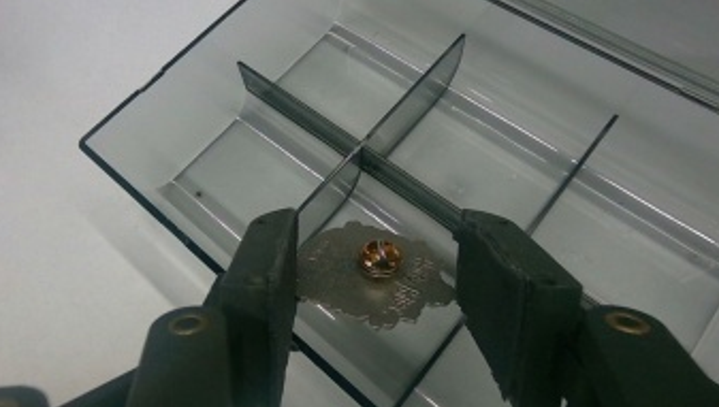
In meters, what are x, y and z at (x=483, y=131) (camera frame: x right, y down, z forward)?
(0.047, -0.028, 0.181)

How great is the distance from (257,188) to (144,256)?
5.0 centimetres

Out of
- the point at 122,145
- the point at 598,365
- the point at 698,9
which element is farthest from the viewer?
the point at 698,9

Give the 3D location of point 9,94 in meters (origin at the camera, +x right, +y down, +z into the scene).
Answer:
(-0.163, -0.051, 0.207)

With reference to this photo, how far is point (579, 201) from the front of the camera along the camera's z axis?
0.548 ft

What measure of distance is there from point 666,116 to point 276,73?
0.152 metres

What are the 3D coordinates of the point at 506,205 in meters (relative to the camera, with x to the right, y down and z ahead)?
(0.052, 0.001, 0.168)

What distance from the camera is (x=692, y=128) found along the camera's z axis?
0.177 m

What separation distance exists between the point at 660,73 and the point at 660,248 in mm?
58

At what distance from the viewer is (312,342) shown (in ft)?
0.502

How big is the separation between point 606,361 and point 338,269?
0.190ft

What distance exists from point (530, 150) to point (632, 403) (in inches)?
5.27

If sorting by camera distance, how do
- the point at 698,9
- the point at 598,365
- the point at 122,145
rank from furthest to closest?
the point at 698,9, the point at 122,145, the point at 598,365

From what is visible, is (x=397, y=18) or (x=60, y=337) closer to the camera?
(x=60, y=337)

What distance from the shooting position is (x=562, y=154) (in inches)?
6.89

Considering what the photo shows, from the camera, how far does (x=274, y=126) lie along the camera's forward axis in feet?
0.615

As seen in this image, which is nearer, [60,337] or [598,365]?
[598,365]

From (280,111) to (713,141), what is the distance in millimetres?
160

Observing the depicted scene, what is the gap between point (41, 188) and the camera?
0.607 ft

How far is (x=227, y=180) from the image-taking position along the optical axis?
0.179 metres

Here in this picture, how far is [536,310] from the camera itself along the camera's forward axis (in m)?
0.073

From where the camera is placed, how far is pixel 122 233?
174 millimetres

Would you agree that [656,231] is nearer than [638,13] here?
Yes
